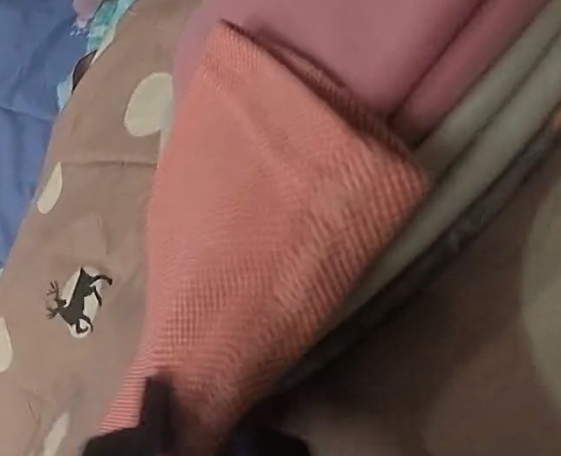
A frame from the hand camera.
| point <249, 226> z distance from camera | 10.0 centimeters |
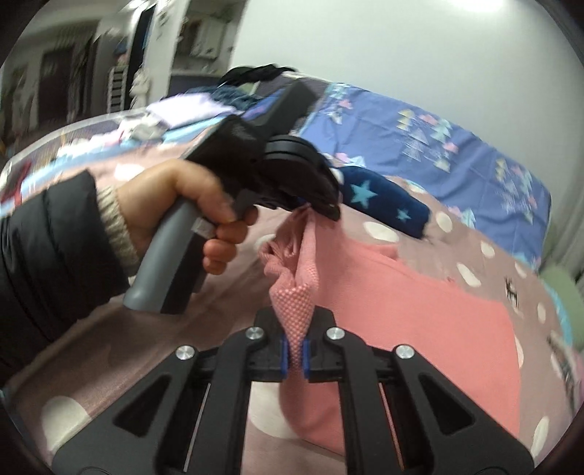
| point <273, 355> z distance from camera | 7.4 centimeters |
